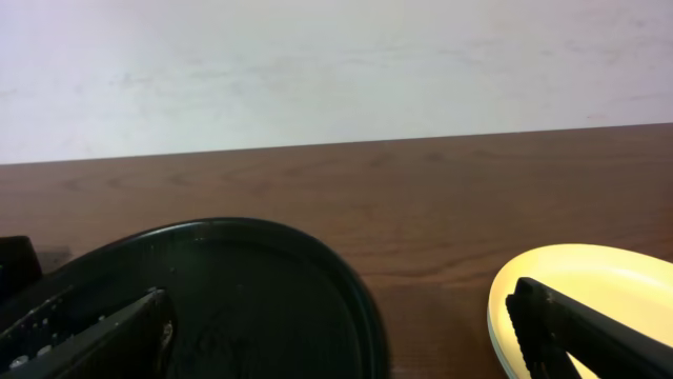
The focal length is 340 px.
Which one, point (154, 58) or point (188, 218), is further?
point (154, 58)

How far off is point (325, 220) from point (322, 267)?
0.300 feet

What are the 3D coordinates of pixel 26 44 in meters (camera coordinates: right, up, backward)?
(-0.506, 0.236, -0.558)

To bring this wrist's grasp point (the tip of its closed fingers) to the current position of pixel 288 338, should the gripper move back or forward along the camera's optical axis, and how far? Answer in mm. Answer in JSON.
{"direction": "forward", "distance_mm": 178}

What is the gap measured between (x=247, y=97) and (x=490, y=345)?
497mm

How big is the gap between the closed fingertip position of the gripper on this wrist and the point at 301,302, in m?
0.221

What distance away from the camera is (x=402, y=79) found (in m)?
0.543

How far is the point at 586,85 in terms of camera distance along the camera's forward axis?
52.8cm

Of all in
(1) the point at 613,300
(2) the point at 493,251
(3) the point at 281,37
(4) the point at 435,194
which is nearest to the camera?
(1) the point at 613,300

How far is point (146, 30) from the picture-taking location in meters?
0.532

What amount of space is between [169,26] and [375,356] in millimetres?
548

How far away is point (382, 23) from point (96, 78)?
488 millimetres

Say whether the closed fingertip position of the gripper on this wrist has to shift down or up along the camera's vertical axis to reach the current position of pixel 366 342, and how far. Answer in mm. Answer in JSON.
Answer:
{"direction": "down", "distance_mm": 81}

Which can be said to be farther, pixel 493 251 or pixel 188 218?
pixel 188 218

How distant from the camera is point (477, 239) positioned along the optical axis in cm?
35.8

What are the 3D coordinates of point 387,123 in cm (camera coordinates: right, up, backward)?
(9.2, 11.0, -58.3)

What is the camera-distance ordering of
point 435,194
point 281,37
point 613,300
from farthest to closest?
1. point 281,37
2. point 435,194
3. point 613,300

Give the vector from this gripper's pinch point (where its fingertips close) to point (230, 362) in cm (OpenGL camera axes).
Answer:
(-7.9, -9.9, -16.6)

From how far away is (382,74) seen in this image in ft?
1.775

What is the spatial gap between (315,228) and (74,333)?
0.805ft

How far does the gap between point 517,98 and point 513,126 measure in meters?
0.048

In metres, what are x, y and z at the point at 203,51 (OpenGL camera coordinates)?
(-0.208, 0.219, -0.543)

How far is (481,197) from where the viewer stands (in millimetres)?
424

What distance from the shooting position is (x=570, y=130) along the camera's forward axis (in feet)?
1.844

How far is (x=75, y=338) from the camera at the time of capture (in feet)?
0.217

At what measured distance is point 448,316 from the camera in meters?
0.281

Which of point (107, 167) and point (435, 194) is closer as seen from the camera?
point (435, 194)
